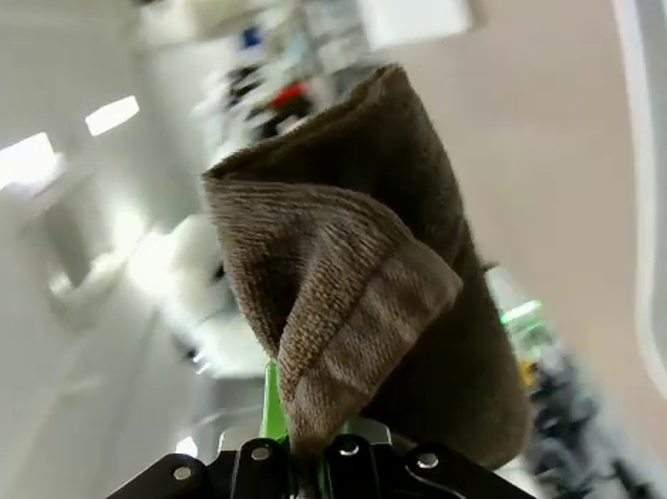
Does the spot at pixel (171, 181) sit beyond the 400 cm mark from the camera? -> yes
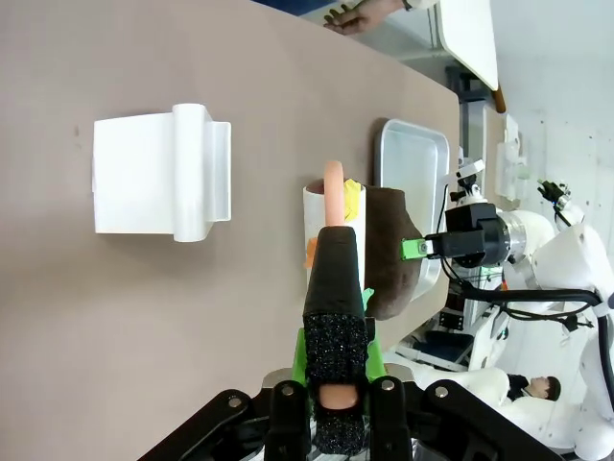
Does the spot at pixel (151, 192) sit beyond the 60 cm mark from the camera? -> no
